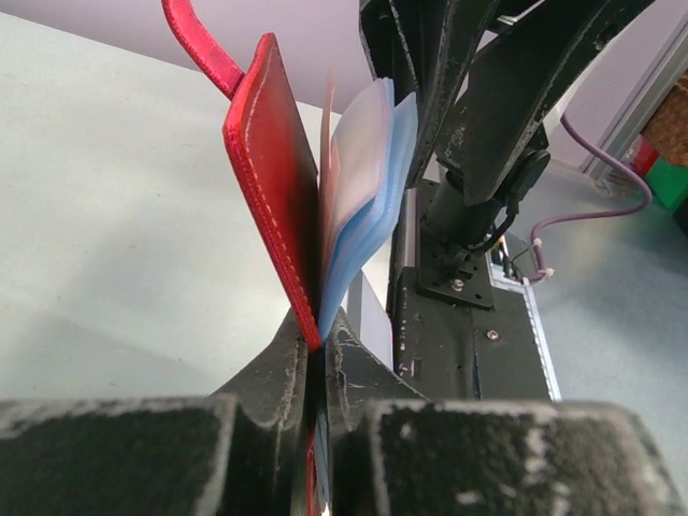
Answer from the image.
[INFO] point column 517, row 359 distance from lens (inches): 14.7
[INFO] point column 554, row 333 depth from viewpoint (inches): 16.2
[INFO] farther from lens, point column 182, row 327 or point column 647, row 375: point column 647, row 375
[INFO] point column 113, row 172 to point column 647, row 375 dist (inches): 20.1
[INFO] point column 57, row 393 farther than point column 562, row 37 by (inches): 3.0
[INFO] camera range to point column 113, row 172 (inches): 16.8
